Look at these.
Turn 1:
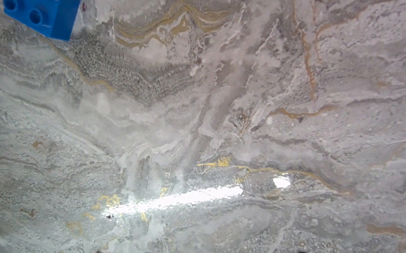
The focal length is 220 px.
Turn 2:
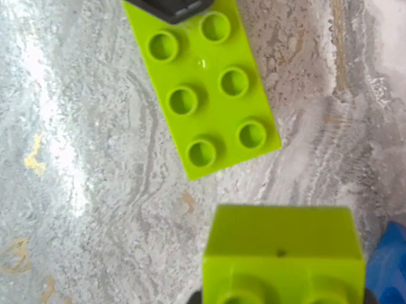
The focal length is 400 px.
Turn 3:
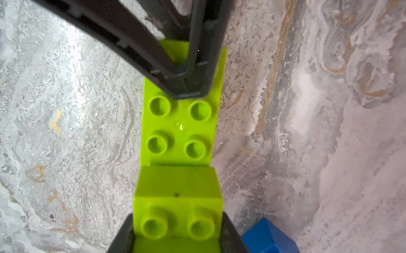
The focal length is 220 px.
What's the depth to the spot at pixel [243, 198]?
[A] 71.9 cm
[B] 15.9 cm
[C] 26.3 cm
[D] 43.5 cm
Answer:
B
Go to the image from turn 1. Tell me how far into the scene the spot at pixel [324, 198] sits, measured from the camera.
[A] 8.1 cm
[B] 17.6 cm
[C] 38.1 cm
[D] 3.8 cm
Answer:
B
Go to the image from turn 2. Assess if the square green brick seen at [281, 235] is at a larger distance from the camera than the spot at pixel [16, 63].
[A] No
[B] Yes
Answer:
A
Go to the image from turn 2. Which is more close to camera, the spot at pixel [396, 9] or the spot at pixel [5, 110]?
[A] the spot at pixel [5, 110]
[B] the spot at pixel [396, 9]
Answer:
B
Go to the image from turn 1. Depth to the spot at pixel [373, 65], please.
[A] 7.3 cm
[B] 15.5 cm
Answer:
B
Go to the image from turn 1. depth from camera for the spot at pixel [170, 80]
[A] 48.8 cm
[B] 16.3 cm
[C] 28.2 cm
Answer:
B
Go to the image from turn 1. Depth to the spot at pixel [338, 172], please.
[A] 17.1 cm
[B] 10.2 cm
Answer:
A
